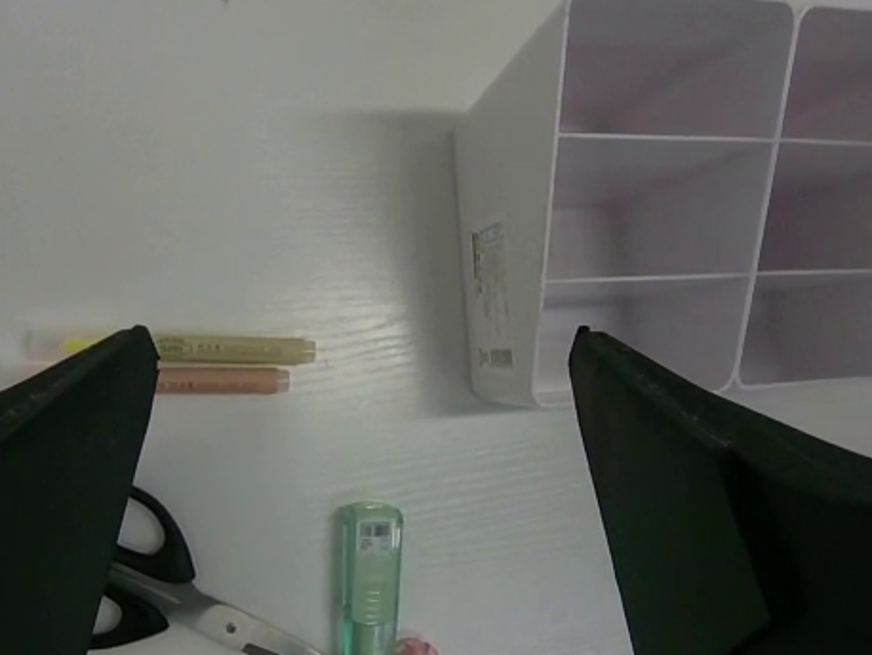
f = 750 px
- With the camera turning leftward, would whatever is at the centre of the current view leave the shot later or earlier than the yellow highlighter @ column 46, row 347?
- earlier
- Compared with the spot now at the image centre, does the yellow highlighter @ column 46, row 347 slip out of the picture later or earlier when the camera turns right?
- earlier
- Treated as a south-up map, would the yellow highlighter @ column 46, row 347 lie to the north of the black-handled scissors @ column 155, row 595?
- no
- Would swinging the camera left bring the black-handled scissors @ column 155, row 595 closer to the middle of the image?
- yes
